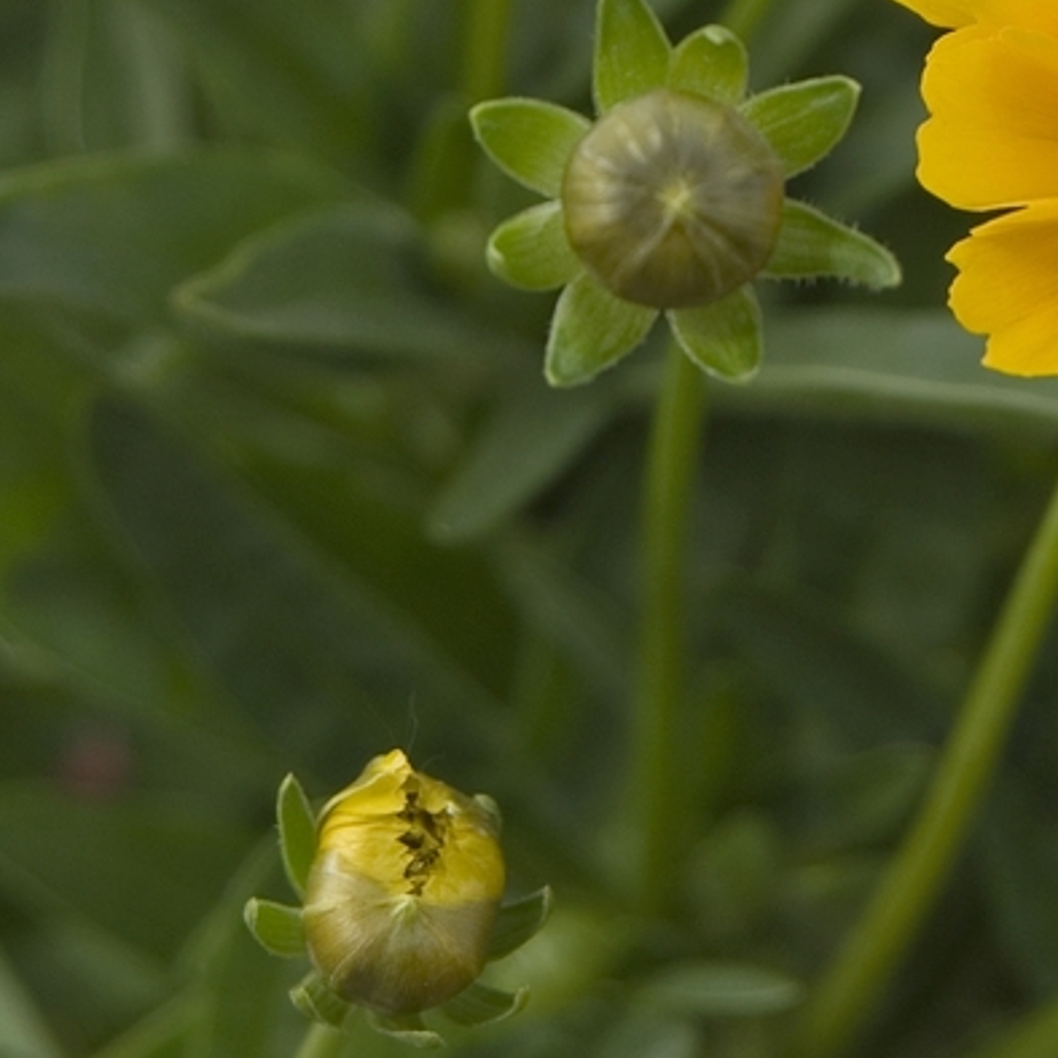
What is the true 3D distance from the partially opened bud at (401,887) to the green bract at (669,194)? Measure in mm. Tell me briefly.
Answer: Estimated: 41 millimetres.
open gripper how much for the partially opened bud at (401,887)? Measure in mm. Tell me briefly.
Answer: Approximately 15 millimetres.
